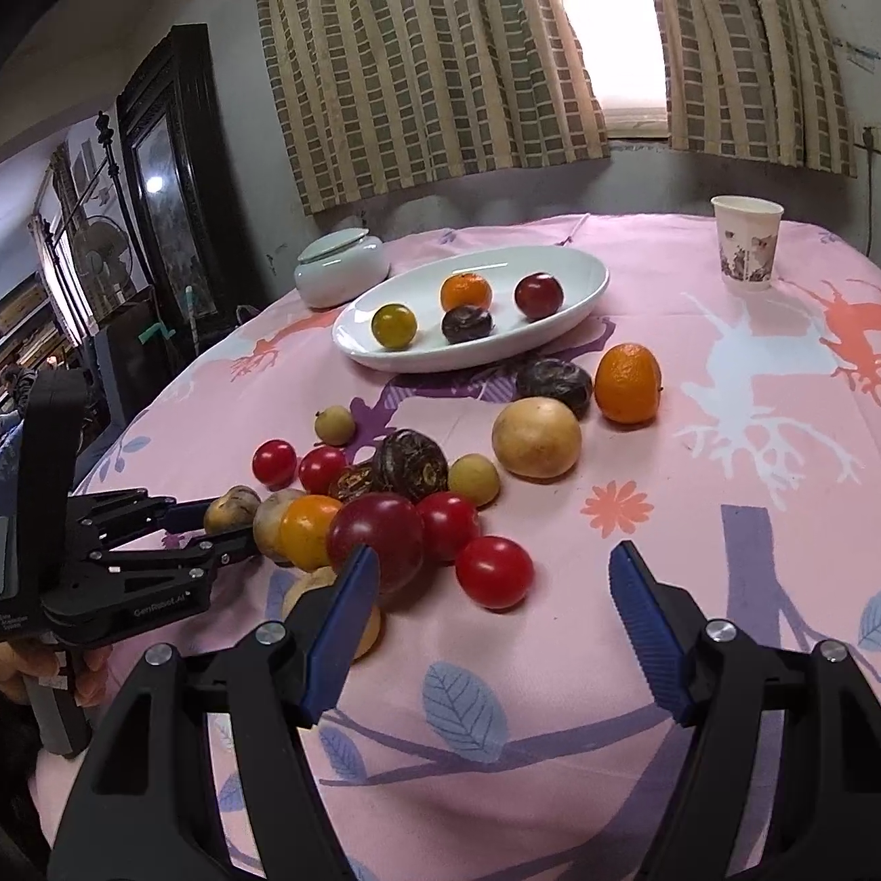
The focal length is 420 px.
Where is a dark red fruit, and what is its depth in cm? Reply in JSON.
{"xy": [383, 521], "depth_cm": 14.5}
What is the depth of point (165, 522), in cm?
18.6
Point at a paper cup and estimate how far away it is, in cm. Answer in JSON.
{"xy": [748, 224], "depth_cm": 28.2}
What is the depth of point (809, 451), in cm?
17.6
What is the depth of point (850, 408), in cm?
18.5
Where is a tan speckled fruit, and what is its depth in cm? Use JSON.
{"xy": [537, 432], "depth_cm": 20.0}
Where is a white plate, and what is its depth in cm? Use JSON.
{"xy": [583, 276], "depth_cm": 36.5}
